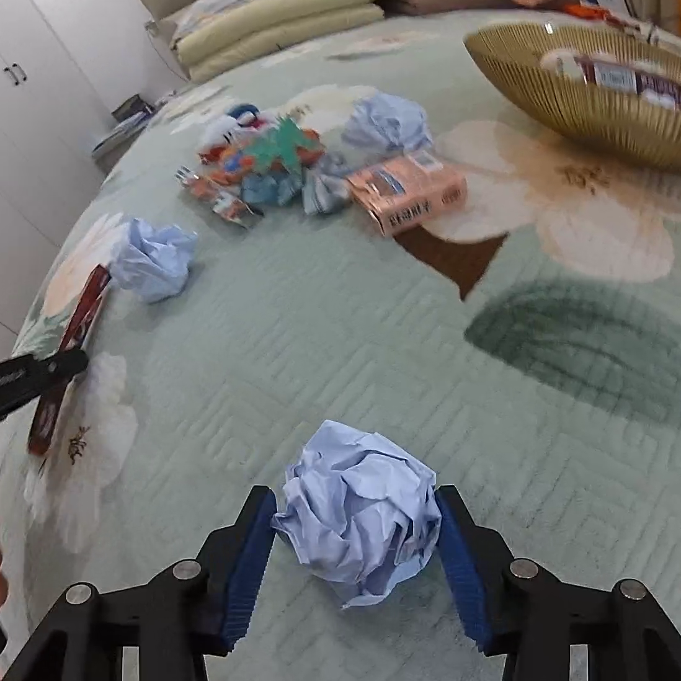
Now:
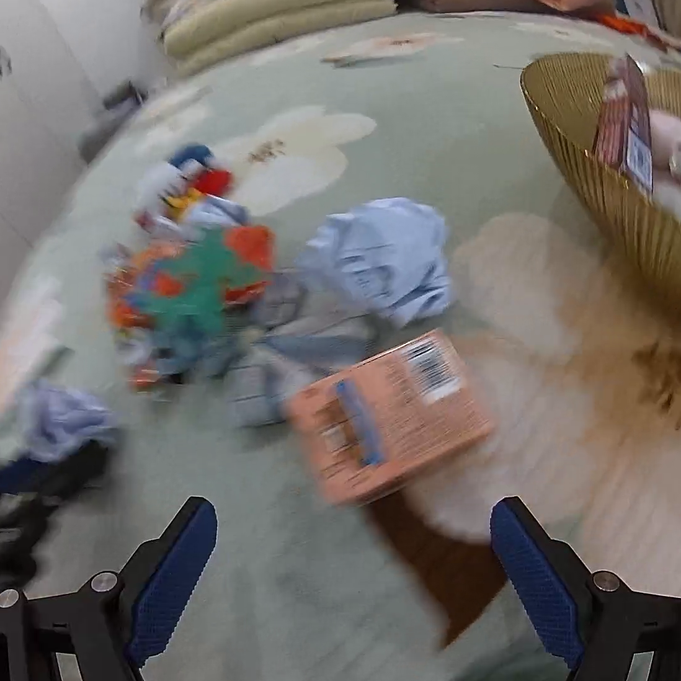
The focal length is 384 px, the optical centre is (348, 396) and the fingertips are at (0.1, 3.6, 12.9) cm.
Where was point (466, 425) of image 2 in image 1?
[452, 176]
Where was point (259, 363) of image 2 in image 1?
[321, 182]
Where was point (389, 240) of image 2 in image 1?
[394, 107]
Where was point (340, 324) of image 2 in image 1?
[368, 162]
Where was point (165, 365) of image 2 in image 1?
[254, 197]
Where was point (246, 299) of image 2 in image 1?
[309, 158]
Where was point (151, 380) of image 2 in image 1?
[241, 208]
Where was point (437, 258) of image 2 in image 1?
[423, 122]
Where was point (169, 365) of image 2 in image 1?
[256, 196]
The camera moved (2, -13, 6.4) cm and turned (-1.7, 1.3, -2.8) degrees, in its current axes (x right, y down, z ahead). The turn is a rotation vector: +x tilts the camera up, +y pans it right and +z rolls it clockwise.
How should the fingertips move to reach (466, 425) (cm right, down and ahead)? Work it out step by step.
In image 1: (452, 176)
Lens distortion: too large to triangulate
Depth ≈ 11.2 cm
Right of the camera ≈ 3.6 cm
Down from the camera ≈ 0.9 cm
Offset = (right, down, depth) − fingertips = (3.6, 0.9, 11.2) − (0.1, 3.6, 12.9) = (3.5, -2.7, -1.7) cm
Between the fingers? no
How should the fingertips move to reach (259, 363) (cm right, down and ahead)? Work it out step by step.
In image 1: (321, 182)
Lens distortion: too large to triangulate
Depth ≈ 14.6 cm
Right of the camera = (x − centre x) × depth ÷ focal length = (259 − 348) × 14.6 ÷ 384 = -3.4 cm
Down from the camera = (y − centre y) × depth ÷ focal length = (363 − 396) × 14.6 ÷ 384 = -1.3 cm
Offset = (right, down, depth) − fingertips = (-3.4, -1.3, 14.6) − (0.1, 3.6, 12.9) = (-3.5, -4.9, 1.7) cm
Between the fingers? no
